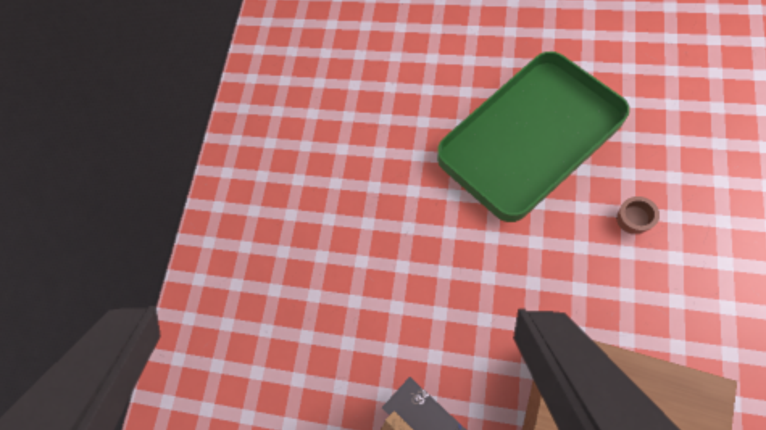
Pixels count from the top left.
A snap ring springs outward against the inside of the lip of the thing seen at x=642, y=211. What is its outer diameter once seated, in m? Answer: 0.024 m
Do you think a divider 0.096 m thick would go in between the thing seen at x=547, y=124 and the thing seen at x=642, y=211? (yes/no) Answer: no
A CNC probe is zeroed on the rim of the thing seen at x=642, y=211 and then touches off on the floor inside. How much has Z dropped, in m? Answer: 0.011 m
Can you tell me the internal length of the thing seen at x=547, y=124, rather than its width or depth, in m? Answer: 0.160 m
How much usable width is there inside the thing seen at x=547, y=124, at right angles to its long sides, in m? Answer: 0.102 m
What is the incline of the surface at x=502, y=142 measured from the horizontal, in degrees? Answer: 0 degrees
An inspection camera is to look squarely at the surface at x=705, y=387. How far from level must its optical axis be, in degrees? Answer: 90 degrees
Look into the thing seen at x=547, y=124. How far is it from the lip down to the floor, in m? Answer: 0.016 m
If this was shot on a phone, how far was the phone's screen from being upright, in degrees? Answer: 68 degrees
